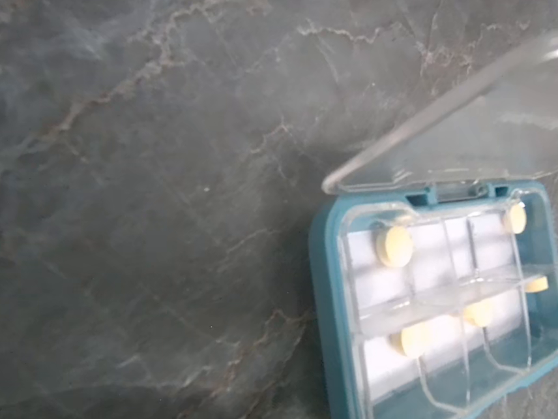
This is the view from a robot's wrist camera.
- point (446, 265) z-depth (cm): 14.0
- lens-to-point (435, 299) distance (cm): 13.1
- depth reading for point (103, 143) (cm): 9.6
